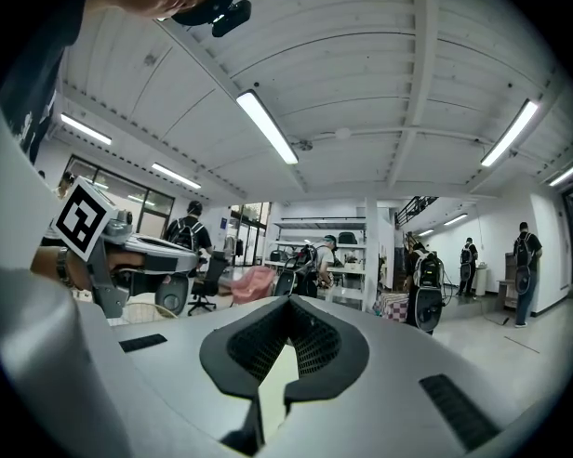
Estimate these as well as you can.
Looking at this photo, is point (255, 185) farther from the camera than point (322, 112)? yes
Looking at this photo, is point (227, 297) farther from the camera than point (263, 187)? no
Looking at this photo, is point (358, 162) farther from the camera than point (315, 190)? no
Find the distance between point (172, 167) and the camera. A rough figure will do. 2.7 m
Any idea how far point (263, 187) is from point (315, 190)? A rough figure will do. 1.4 m
